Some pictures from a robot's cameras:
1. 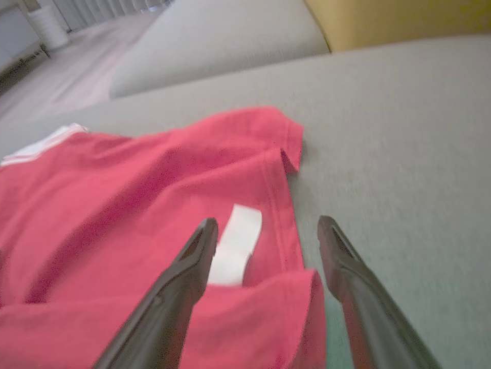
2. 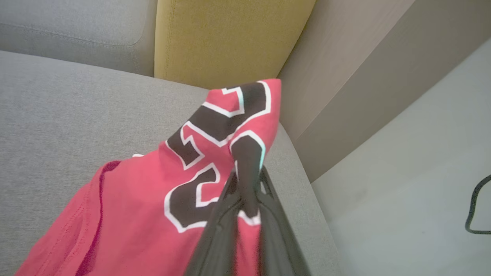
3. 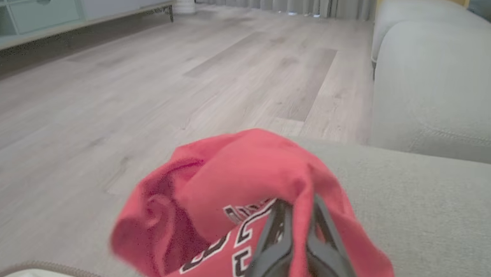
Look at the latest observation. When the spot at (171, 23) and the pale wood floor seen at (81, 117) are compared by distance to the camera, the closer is the pale wood floor seen at (81, 117).
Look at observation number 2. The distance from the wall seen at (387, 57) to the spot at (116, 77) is 0.471 m.
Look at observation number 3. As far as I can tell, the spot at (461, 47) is 0.891 m from the camera.
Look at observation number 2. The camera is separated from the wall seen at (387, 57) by 0.343 m.
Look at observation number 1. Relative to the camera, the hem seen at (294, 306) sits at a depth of 0.139 m.
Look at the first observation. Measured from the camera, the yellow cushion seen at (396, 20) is 0.461 m away.
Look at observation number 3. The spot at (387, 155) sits 0.376 m from the camera.
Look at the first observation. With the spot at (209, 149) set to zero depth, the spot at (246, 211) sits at -0.037 m.
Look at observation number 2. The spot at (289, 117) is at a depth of 0.505 m.
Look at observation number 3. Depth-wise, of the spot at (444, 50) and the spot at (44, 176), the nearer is the spot at (444, 50).
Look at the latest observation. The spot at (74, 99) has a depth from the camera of 1.506 m.
